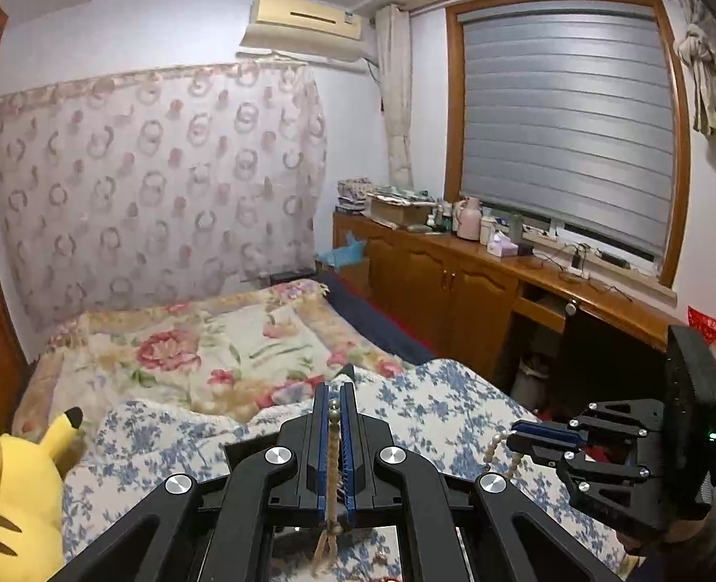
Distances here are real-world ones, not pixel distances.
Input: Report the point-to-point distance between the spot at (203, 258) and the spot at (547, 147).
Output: 7.4 feet
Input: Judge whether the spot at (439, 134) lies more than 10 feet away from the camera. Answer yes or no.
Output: no
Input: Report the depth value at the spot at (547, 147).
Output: 4.8 feet
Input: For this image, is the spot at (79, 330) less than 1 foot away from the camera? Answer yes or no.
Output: no
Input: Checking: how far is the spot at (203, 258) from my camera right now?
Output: 6.4 feet
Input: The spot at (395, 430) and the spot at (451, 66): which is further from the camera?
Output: the spot at (451, 66)
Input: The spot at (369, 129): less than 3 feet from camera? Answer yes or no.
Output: no
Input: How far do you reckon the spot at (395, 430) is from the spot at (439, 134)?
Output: 6.8 feet
